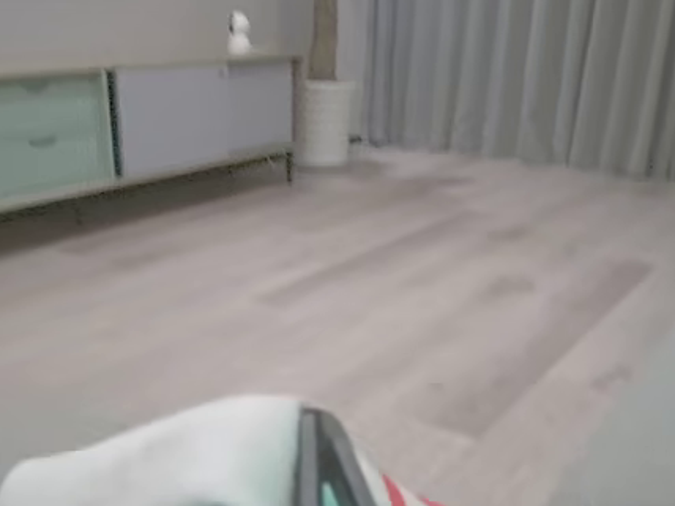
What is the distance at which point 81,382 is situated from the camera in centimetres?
143.3

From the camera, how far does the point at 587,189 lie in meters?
3.277

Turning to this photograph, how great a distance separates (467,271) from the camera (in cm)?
216.8

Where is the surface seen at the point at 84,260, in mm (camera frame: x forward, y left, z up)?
(2182, 721, -21)

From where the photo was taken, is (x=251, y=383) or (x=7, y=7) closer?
(x=251, y=383)

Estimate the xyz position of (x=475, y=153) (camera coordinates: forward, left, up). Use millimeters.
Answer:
(4015, -672, 477)

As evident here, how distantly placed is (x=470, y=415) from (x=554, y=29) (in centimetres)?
275.5

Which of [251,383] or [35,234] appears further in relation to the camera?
[35,234]

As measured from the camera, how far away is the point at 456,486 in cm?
113.1

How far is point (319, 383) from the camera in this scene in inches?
57.43

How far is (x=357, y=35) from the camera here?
3996 mm

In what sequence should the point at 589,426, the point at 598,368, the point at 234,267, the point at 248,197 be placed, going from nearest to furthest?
1. the point at 589,426
2. the point at 598,368
3. the point at 234,267
4. the point at 248,197

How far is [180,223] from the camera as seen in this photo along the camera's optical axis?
2595 millimetres

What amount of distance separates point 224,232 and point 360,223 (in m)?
0.460

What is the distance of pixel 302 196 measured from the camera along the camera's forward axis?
301.3 cm

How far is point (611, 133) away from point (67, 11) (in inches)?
92.37

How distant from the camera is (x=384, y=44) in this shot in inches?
163.88

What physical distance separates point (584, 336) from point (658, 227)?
1.110m

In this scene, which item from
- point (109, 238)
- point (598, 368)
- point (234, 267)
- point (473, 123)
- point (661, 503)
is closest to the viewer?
point (661, 503)

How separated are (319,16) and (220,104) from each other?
982 mm

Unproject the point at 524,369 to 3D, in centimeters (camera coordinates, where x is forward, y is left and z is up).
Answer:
(154.4, -36.7, -23.1)

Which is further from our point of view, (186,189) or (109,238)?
(186,189)

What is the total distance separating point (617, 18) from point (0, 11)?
2.485 metres
